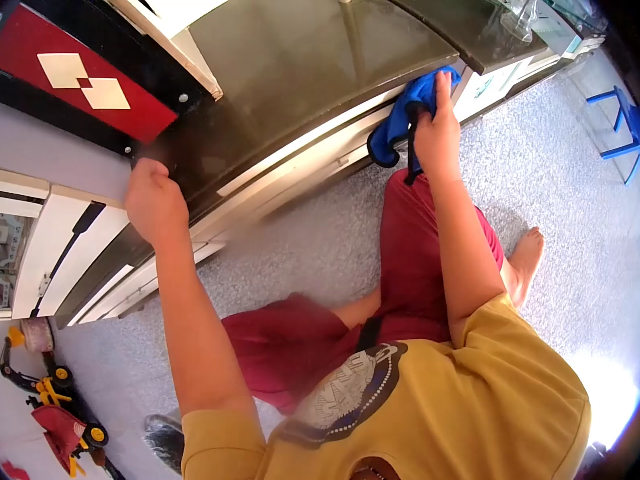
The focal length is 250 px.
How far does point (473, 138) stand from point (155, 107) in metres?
0.775

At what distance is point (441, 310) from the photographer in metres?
0.419

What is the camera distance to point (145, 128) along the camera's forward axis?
0.266m

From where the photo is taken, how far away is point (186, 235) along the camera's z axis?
0.275m

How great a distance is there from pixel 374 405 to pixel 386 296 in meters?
0.314

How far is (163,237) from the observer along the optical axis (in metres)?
0.257

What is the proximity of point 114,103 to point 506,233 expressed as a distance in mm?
900

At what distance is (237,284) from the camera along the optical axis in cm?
64.9

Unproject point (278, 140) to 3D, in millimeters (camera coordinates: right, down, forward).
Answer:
(-50, -122, 283)

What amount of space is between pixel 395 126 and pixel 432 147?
6.6cm

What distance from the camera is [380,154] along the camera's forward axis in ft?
1.199

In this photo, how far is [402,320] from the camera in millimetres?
431

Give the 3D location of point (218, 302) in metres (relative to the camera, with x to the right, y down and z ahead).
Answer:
(-0.292, 0.184, 0.653)

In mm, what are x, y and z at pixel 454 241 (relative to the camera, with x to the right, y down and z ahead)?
(182, 3, 297)

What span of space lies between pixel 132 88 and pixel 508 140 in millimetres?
934

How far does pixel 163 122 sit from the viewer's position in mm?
281

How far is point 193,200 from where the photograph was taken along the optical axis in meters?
0.313
